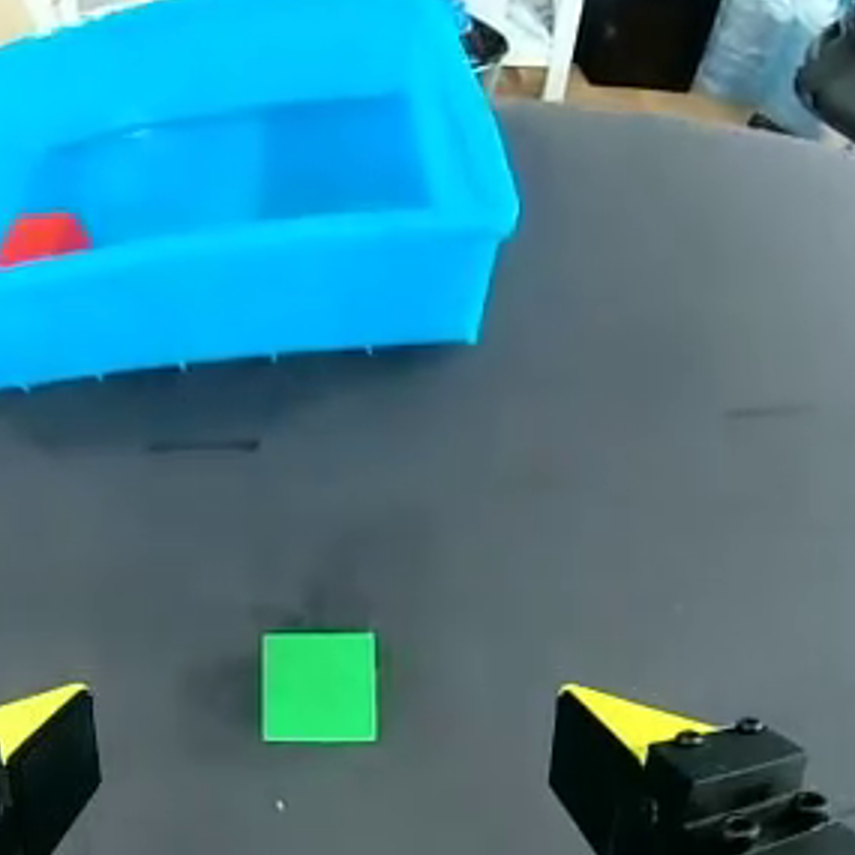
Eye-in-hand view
> Measure the width of the green cube from the image.
Approximately 0.031 meters.
> I want to know how far the box is from the camera.
Approximately 0.175 meters.
> Along the viewing direction, how far away is the green cube?
Approximately 0.157 meters.
